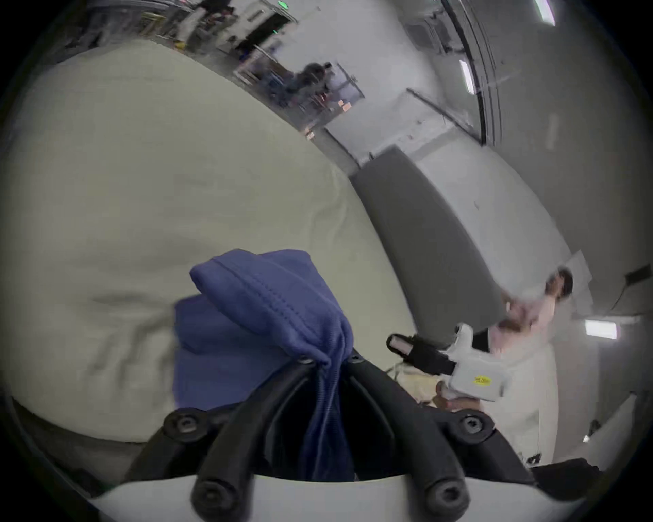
For this image, determine the depth of the spot at pixel column 351, row 199.
1) 6.7 metres 2) 1.3 metres 3) 2.2 metres 4) 3.9 metres
2
Depth reading at the spot at pixel column 484, row 187?
1) 5.1 metres 2) 7.3 metres
1
How far does the camera sit from the spot at pixel column 439, row 124?
1) 2.7 metres 2) 5.7 metres 3) 1.3 metres
2
Camera-to-spot at pixel column 202, row 219 range?
1) 0.2 metres 2) 0.3 metres 3) 0.6 metres
2
Checking: how far is the spot at pixel column 484, row 187 from the spot at pixel column 446, row 236?
1) 14.9 metres 2) 32.1 metres 3) 6.9 metres
3
Distance of the spot at pixel column 484, row 199 relative to the spot at pixel column 439, row 124?
1) 20.3 metres 2) 6.4 metres 3) 11.4 metres 4) 3.6 metres
4
Tell me how far into the scene the spot at pixel column 446, row 236 sits, measured from the camera.
1) 0.6 metres 2) 0.9 metres
2
